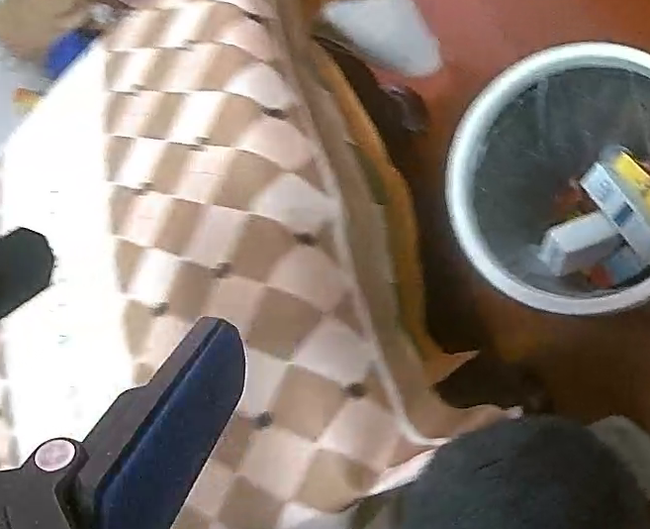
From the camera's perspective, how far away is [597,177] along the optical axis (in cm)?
61.1

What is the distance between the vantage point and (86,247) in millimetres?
601

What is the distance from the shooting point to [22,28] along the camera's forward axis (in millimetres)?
1276

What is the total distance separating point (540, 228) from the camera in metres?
0.656

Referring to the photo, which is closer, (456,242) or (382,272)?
(382,272)

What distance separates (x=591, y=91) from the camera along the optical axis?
0.534 m

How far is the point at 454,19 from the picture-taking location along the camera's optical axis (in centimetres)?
89.3

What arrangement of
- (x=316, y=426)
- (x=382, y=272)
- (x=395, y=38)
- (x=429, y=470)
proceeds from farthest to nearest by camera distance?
(x=395, y=38) → (x=382, y=272) → (x=316, y=426) → (x=429, y=470)

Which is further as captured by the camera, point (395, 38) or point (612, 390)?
point (395, 38)

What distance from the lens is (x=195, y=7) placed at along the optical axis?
22.33 inches

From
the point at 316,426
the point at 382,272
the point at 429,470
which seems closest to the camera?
the point at 429,470

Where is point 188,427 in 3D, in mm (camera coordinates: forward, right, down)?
(108, -26, 30)

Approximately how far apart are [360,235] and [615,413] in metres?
0.417

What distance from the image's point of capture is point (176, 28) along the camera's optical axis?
578 millimetres

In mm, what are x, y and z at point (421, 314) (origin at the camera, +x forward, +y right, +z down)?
(577, 90, 48)

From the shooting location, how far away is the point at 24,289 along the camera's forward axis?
0.149m

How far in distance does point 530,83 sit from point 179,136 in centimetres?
33.0

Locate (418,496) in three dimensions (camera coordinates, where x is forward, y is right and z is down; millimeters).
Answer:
(321, 45, 130)

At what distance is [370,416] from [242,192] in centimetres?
19.2

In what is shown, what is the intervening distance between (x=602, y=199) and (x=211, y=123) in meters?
0.414

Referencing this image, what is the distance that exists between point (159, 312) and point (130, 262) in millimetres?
67

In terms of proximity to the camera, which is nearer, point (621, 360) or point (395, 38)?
point (621, 360)
